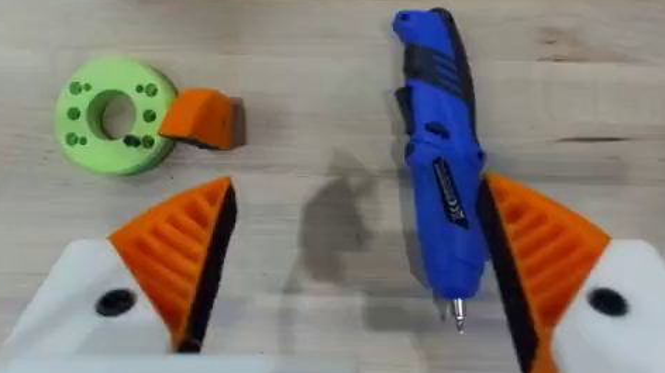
Need depth of the disc at (112,117) from the camera. In inches, please. Leave out the unit. -> 15.9
Need depth of the screwdriver at (441,158) from the camera. In inches, please. Leave out the unit. -> 13.5
Need depth of the spot at (531,137) from the camera. In inches, please. Leave out the unit. -> 14.9
Need depth of the spot at (193,95) from the camera. In inches, please. Leave out the unit. -> 13.3
Need depth of the spot at (334,121) from the camera. In inches, please. Leave out the unit. -> 15.4
Need depth of the spot at (368,330) from the camera. In inches, please. Leave out the unit. -> 15.2
